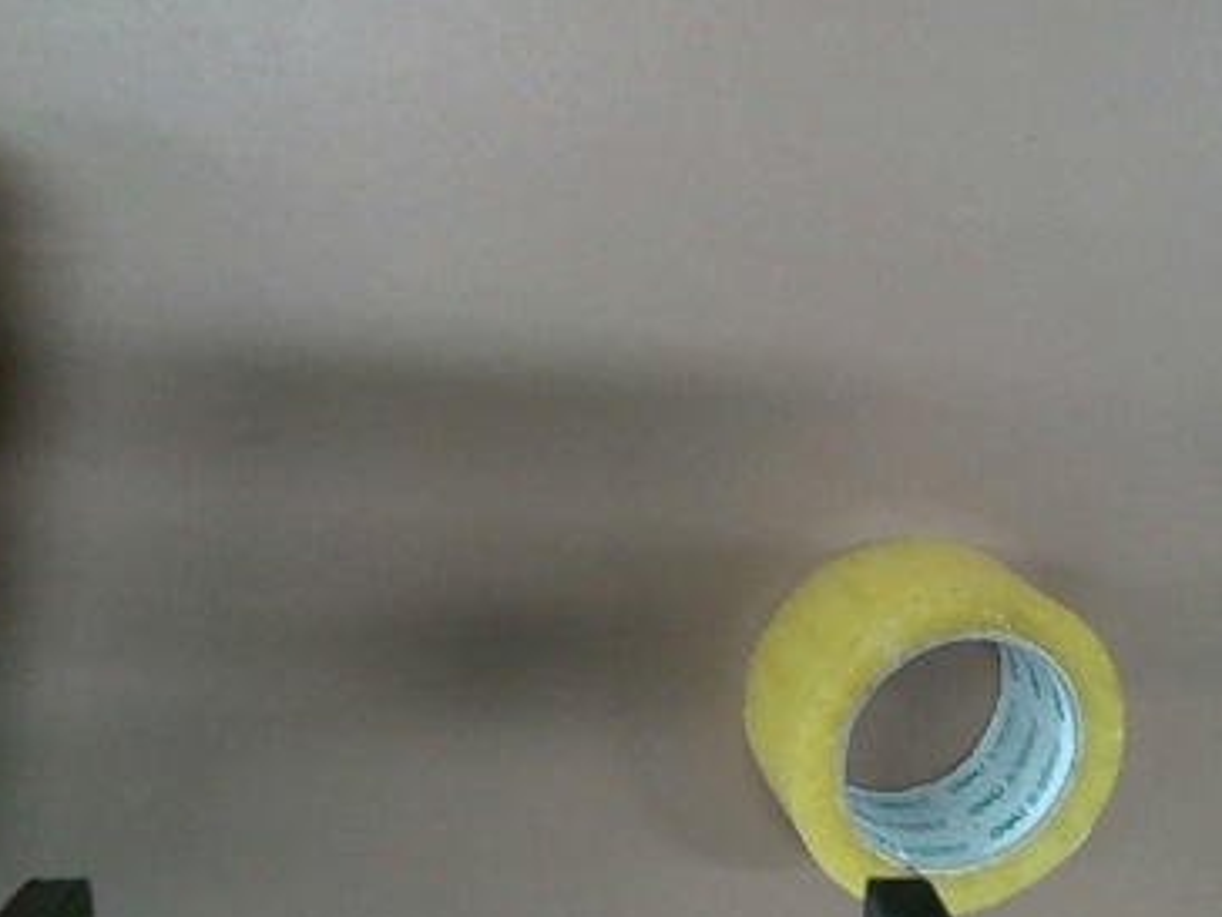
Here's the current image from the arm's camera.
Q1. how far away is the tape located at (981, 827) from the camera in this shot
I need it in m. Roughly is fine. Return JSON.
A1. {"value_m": 0.41}

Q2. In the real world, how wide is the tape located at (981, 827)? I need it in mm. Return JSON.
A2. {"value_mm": 117}

